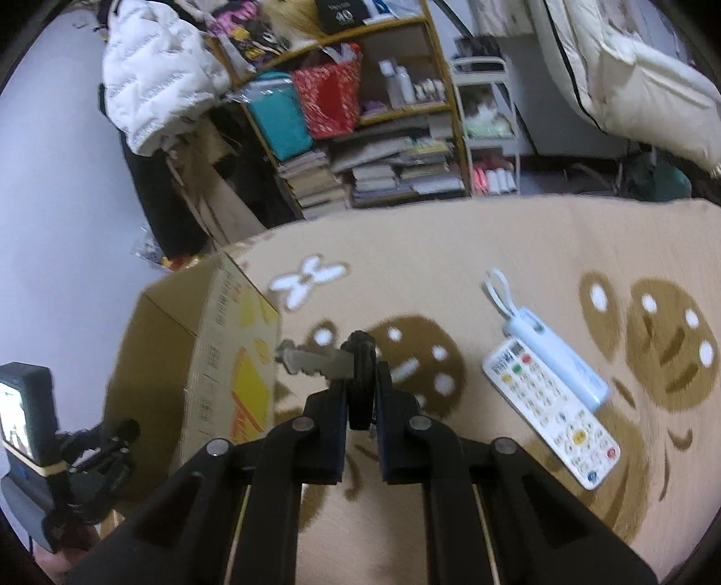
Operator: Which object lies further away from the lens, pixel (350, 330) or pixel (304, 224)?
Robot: pixel (304, 224)
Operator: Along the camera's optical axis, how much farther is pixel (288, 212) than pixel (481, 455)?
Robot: ~107.9 centimeters
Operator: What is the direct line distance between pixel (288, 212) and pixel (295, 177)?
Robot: ~20.8 centimeters
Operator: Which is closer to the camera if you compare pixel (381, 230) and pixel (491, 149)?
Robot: pixel (381, 230)
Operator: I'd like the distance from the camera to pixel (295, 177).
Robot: ~96.3 centimeters
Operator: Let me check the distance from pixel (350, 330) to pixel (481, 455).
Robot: ~21.9 centimeters
